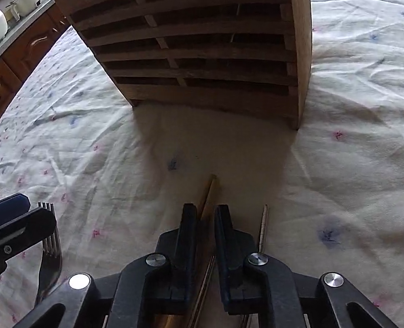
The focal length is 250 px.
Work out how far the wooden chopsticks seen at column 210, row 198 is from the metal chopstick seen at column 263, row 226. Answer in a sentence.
They're about 3.3 cm apart.
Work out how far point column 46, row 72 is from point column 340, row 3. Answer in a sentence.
They're about 44.3 cm apart.
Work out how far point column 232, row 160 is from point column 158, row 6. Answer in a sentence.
They're about 9.4 cm apart.
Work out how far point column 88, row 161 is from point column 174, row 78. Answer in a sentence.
They're about 9.5 cm apart.
